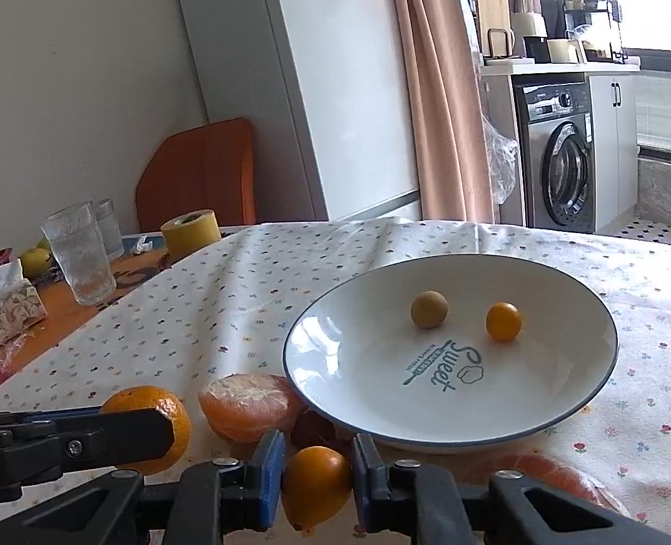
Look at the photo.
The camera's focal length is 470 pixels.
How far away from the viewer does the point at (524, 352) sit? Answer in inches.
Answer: about 11 inches
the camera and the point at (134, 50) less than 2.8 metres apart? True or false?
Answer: true
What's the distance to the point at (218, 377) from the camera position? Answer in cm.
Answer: about 32 centimetres
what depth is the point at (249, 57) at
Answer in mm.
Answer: about 1122 millimetres
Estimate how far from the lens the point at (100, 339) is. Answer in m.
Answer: about 0.44 metres
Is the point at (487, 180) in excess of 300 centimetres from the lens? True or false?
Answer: false
